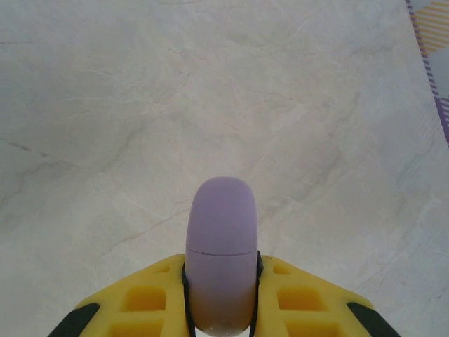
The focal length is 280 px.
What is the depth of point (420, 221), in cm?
37.2
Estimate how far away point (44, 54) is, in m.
0.160
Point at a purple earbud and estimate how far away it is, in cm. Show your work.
Position in the image: (222, 231)
Edge pixels: (185, 256), (257, 256)
Size in the image = 257 - 185 = 72 px
Real size ≈ 1.9 cm
Distance from the camera = focal length * real size / size in the image = 280 * 1.9 / 72 = 7.4 cm
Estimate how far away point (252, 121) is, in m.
0.237
